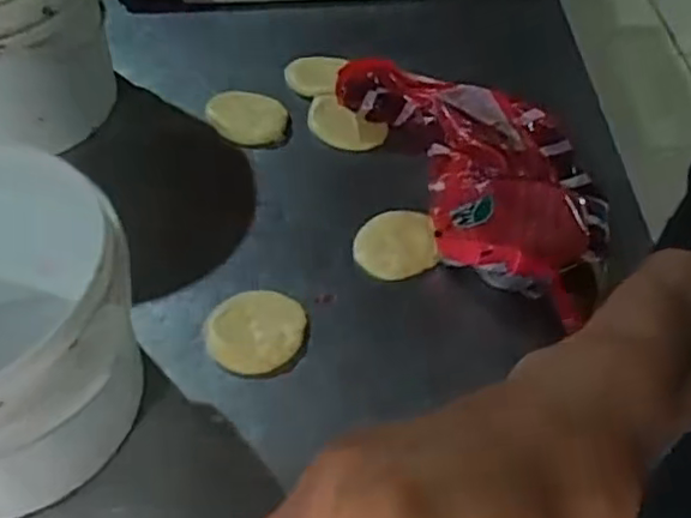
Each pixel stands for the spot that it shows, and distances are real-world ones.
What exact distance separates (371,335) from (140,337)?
0.623 ft

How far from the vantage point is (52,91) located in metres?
0.659

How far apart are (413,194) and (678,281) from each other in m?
0.403

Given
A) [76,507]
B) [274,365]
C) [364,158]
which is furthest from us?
[364,158]

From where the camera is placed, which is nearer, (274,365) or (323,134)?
(274,365)

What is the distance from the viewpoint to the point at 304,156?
2.355 feet

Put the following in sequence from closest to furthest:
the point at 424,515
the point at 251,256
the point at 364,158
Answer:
the point at 424,515 → the point at 251,256 → the point at 364,158

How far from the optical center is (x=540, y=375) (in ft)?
0.756

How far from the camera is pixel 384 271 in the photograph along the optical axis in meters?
0.635

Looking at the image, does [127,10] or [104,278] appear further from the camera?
[127,10]

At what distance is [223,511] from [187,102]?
452 millimetres

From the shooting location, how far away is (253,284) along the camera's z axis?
25.13 inches

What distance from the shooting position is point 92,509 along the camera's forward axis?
1.652 feet

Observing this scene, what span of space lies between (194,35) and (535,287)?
0.518m

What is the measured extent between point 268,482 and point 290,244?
22.3 cm

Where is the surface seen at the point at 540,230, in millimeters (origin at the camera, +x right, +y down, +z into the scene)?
(158, -23, 587)

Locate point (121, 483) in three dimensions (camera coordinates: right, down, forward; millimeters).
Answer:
(-159, 160, 514)

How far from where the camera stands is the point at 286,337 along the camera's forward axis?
0.587 m

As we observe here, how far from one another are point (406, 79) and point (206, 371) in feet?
1.167

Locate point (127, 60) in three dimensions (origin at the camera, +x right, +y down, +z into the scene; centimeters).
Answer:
(-24.8, -22.6, 82.2)

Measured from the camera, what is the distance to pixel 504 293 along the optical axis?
0.624 metres

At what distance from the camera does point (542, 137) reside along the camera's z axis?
0.674 m
